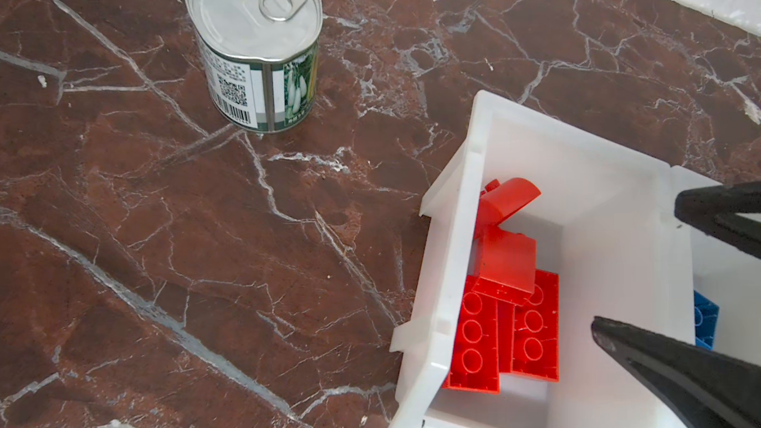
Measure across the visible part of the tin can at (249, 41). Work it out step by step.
Physical span: about 7.0 cm
Endpoints: (202, 55), (321, 22)
Span in the image = sqrt((321 - 202)^2 + (55 - 22)^2) = 123 px
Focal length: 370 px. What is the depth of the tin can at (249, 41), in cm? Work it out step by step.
Depth = focal length * physical span / span in the image = 370 * 7.0 / 123 = 21.1 cm
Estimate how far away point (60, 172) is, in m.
0.23
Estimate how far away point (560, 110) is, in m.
0.32
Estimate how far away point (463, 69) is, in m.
0.31
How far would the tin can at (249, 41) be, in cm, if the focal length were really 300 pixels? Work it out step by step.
Depth = focal length * physical span / span in the image = 300 * 7.0 / 123 = 17.1 cm
